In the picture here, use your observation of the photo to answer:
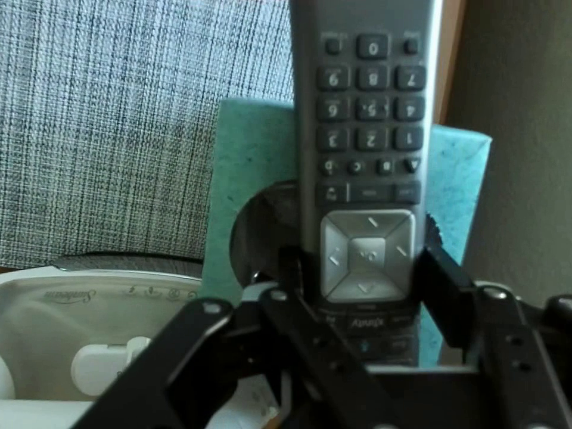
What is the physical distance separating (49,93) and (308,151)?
0.216 meters

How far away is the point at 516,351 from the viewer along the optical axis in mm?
93

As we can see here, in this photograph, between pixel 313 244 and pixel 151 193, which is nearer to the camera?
pixel 313 244

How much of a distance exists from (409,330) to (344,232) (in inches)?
1.73

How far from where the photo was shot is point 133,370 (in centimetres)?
9.3

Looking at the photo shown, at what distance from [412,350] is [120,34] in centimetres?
25.0

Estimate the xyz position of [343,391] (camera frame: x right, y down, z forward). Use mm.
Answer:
(10, 32, 79)

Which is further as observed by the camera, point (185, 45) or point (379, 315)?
point (185, 45)

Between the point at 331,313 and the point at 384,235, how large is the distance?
0.109ft

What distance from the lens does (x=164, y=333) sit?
0.348 feet

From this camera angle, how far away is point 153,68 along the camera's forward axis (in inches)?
11.09

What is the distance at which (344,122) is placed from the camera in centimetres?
14.0

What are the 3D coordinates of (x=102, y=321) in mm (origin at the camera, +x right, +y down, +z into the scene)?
(-114, 66, 269)

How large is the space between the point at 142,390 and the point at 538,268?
30.9 centimetres

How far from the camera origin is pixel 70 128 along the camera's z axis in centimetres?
28.5

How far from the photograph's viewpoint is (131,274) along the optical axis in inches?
11.01

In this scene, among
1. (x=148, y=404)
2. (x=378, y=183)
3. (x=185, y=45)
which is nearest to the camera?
(x=148, y=404)

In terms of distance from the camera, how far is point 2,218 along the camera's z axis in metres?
0.295

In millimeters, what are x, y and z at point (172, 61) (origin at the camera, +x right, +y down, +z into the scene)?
(-73, -99, 282)

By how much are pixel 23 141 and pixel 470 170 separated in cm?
26.9

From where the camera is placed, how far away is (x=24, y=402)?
0.693 ft

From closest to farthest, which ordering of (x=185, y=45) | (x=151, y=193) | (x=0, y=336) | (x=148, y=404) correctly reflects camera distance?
(x=148, y=404) → (x=0, y=336) → (x=185, y=45) → (x=151, y=193)

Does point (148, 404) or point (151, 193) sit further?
point (151, 193)
